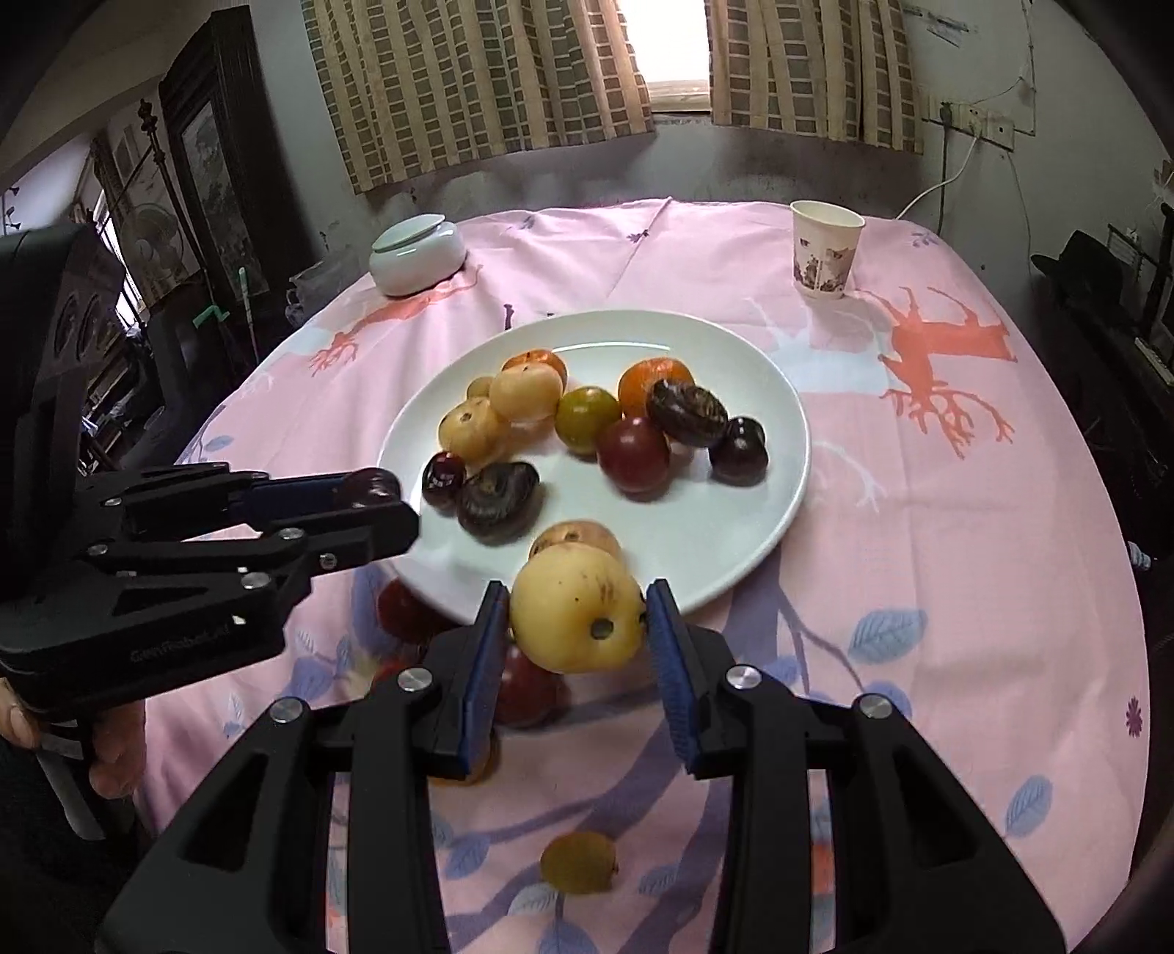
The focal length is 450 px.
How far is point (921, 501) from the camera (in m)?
0.199
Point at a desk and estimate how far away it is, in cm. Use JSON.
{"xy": [952, 586], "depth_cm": 16.4}
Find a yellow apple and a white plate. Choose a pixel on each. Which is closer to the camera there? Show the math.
Yellow apple: pixel (575, 612), depth ~ 10.6 cm
White plate: pixel (734, 528), depth ~ 21.5 cm
Comparison: 10.6 < 21.5
Closer to the camera: yellow apple
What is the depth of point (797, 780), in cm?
4.7
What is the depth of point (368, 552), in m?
0.129
